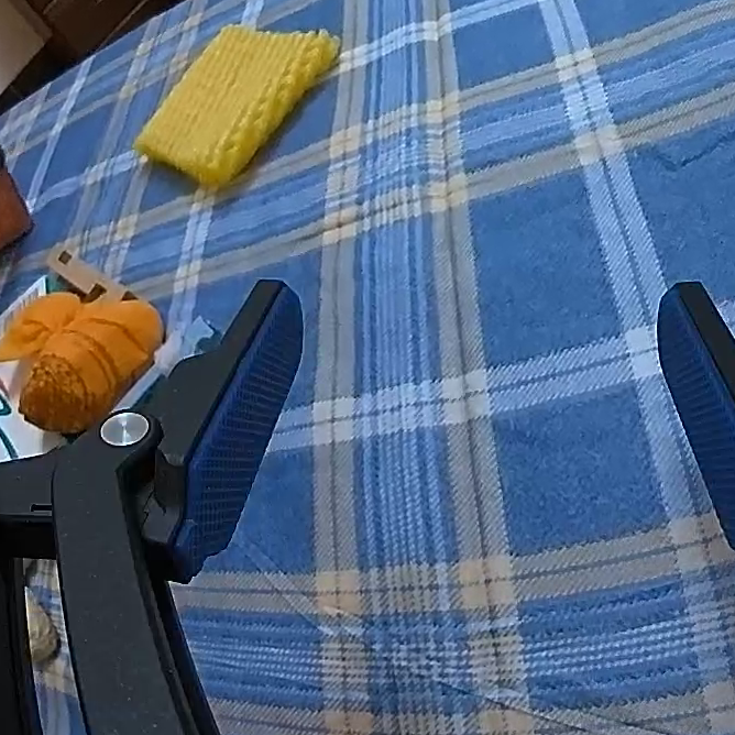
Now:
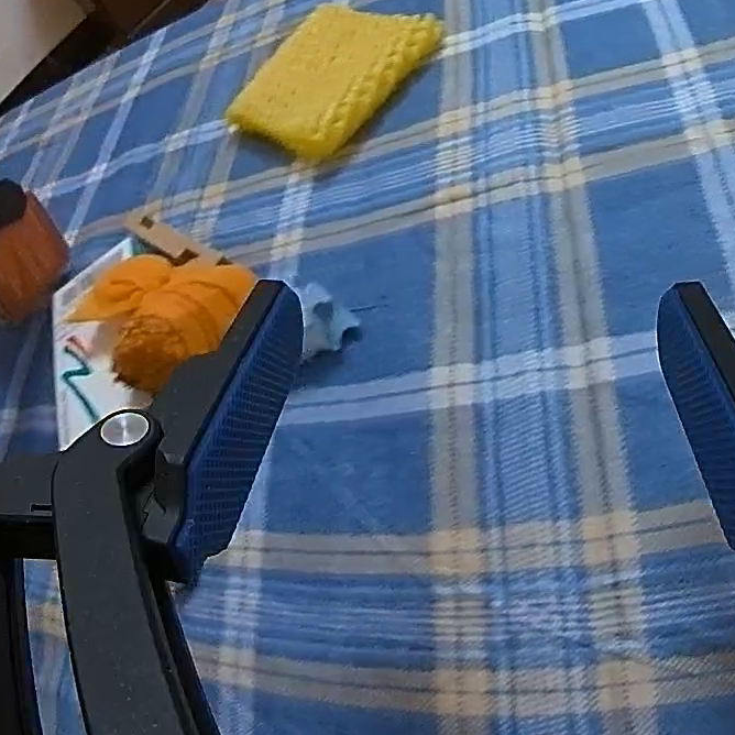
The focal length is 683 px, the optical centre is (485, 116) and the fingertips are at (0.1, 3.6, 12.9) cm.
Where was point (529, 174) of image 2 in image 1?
[413, 194]
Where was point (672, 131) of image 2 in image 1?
[561, 140]
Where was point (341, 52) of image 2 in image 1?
[239, 75]
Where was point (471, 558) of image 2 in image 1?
[353, 599]
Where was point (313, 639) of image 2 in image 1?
[213, 676]
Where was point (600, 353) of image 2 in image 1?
[477, 386]
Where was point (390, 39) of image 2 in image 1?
[284, 58]
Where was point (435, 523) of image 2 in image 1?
[318, 563]
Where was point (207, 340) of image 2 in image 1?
[107, 375]
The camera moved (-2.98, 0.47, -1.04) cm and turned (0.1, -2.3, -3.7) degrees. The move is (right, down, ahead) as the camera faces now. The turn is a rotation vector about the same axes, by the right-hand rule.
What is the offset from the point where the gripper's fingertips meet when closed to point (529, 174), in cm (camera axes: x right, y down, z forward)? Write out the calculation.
Same point in image 1: (413, 194)
Lens distortion: small
Corrected for the turn = (413, 194) rotated by (-0.1, 2.3, 3.7) degrees = (436, 191)
Parallax in x = 436 - 529 = -93 px
Pixels from centre = 436 - 485 = -49 px
Depth = (focal length * move right - pixels from centre * move ahead) / parallax = (683 * (-2.98) - (-49) * (-1.04)) / (-93) = (-2035.34 - 50.96) / (-93) = -2086.3 / (-93) = 22.4 cm
Right of the camera = (x - centre x) * depth / focal length = (529 - 485) * 22.4 / 683 = 1.4 cm
Down from the camera = (y - centre y) * depth / focal length = (174 - 116) * 22.4 / 683 = 1.9 cm
From the fingertips = (right, down, depth) - fingertips = (1.4, 1.9, 22.4) - (0.1, 3.6, 12.9) = (1.3, -1.7, 9.5) cm
Between the fingers? no
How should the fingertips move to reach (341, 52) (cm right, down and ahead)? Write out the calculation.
Same point in image 1: (239, 75)
Lens distortion: too large to triangulate
Estimated depth ~ 29.5 cm
Right of the camera ~ -6.4 cm
Down from the camera ~ -2.8 cm
From the fingertips = (right, down, depth) - fingertips = (-6.4, -2.8, 29.5) - (0.1, 3.6, 12.9) = (-6.5, -6.4, 16.6) cm
Between the fingers? no
